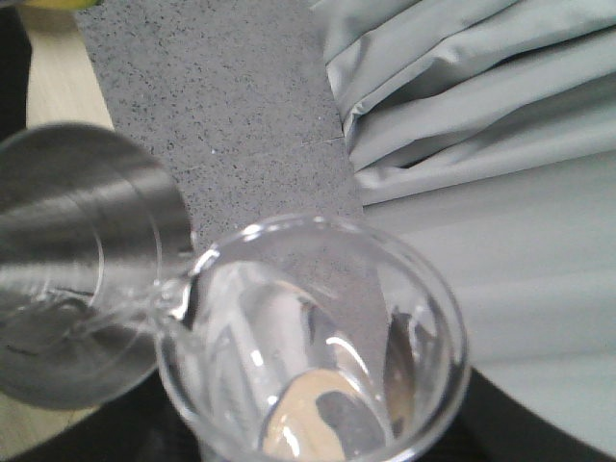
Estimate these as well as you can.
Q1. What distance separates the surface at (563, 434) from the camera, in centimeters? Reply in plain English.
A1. The surface at (563, 434) lies at roughly 6.9 cm from the camera.

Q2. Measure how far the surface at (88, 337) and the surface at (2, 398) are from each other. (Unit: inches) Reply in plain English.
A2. The surface at (88, 337) and the surface at (2, 398) are 5.6 in apart.

